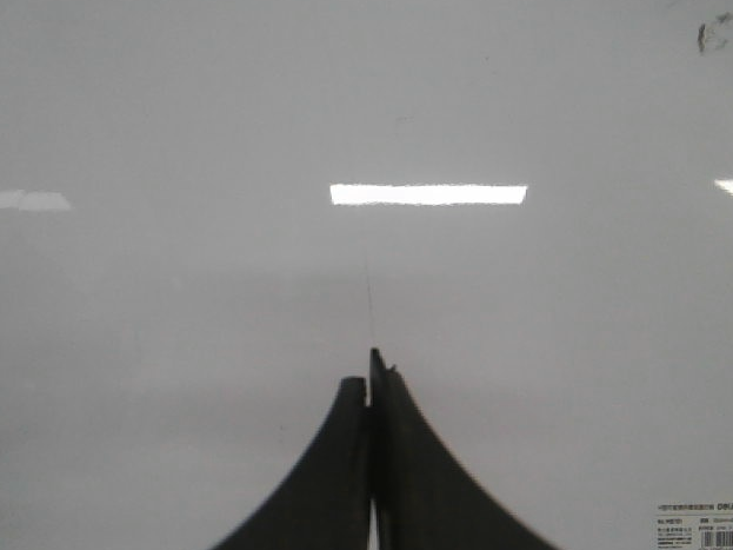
Operator: Range to the small printed label located at [700, 529] (inches)? Just the number.
Robot: 12.4
Operator: What's the depth to point [621, 211] (inches)? Just the number.
Robot: 12.1
Operator: What's the 3D distance the small printed label located at [700, 529] to point [265, 158] (inches)? Just the number.
Robot: 12.0
Operator: What depth would a depth sensor at the camera report for the dark scuff located at [702, 37] (inches)? Just the number.
Robot: 11.9
Operator: Any idea how far the dark scuff located at [702, 37] is from point [454, 78] (inches)? Just the number.
Robot: 5.1
Operator: Estimate how far from the lens point [265, 158] is. Give it in inches. Just the number.
Robot: 12.2
Operator: Is point [615, 527] more distant from the camera than 17 inches? Yes or no?
Robot: No.
